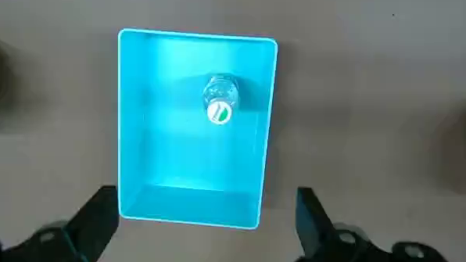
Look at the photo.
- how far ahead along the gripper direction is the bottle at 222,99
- 0.267 m.
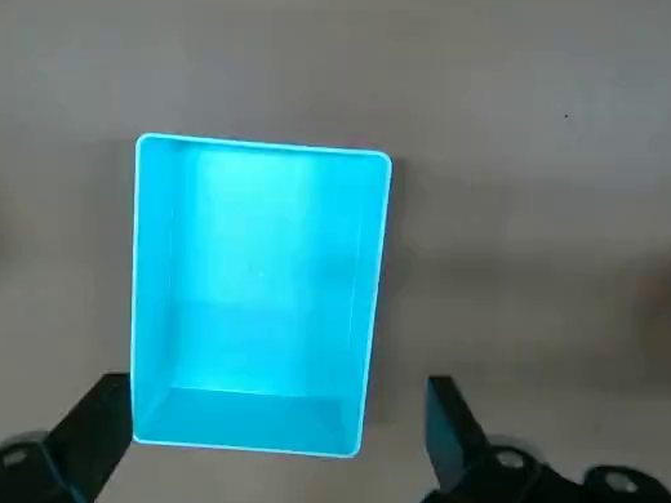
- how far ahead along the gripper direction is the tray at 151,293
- 0.372 m.
